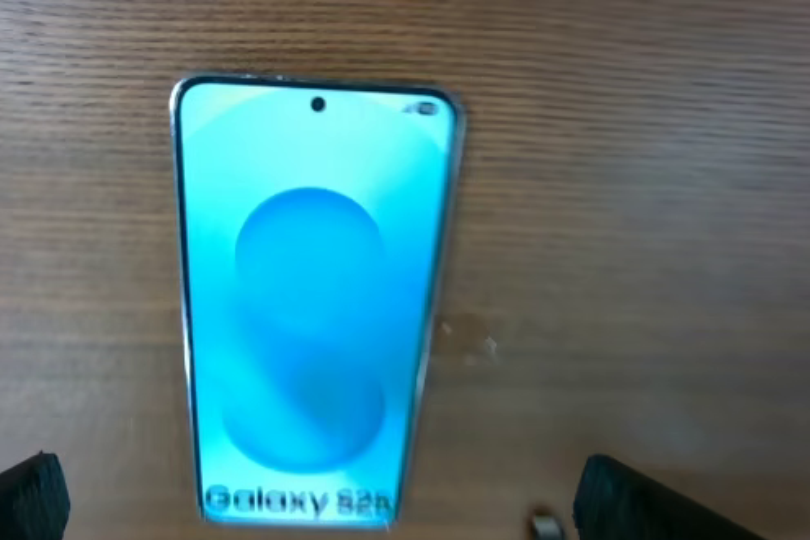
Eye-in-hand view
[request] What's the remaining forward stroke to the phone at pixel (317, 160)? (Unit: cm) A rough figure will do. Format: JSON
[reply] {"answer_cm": 7}
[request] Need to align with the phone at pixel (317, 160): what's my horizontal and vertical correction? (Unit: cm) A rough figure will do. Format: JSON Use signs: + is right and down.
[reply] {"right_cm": 0, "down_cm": -4}
